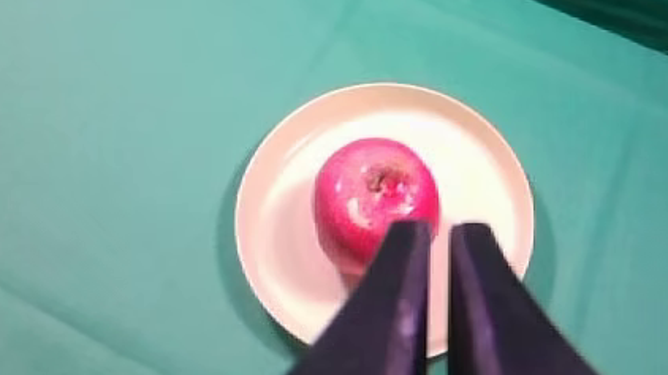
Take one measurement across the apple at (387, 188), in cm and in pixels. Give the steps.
True size ≈ 6.6 cm
Opposite edges: (318, 230), (426, 165)
Apparent size = sqrt((426 - 318)^2 + (230 - 165)^2) = 126 px
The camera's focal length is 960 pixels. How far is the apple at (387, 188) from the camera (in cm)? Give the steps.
Depth = focal length * true size / apparent size = 960 * 6.6 / 126 = 50.3 cm
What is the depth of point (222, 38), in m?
0.607
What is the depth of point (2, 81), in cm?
57.3
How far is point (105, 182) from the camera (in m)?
0.543
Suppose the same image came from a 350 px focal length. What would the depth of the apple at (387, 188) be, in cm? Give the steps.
Depth = focal length * true size / apparent size = 350 * 6.6 / 126 = 18.3 cm
